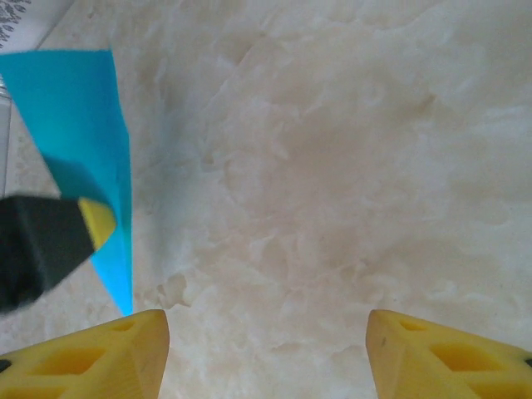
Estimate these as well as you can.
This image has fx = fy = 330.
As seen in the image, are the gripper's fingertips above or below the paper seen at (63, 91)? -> below
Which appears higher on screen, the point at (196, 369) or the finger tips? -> the finger tips
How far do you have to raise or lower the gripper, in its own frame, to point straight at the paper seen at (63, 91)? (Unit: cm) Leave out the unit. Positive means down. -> -4.6
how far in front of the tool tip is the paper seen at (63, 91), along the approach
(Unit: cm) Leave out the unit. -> 15.0
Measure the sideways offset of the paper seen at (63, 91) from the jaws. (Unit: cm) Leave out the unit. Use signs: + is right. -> -13.0
